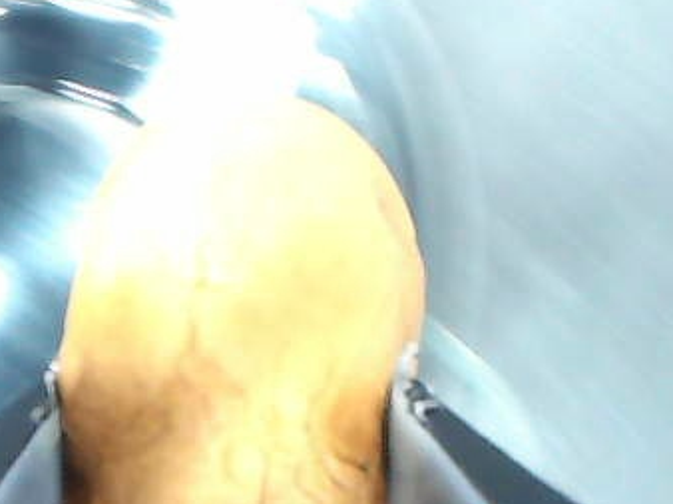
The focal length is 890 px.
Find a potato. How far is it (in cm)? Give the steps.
Position in the image: (243, 313)
Endpoints: (60, 371), (380, 433)
Size in the image = √((380 − 60)² + (433 − 371)²) = 326 px
Actual size ≈ 4.6 cm
Distance = focal length × actual size / size in the image = 890 × 4.6 / 326 = 12.6 cm
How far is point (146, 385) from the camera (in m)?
0.119
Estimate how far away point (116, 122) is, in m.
0.322
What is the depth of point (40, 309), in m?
0.310
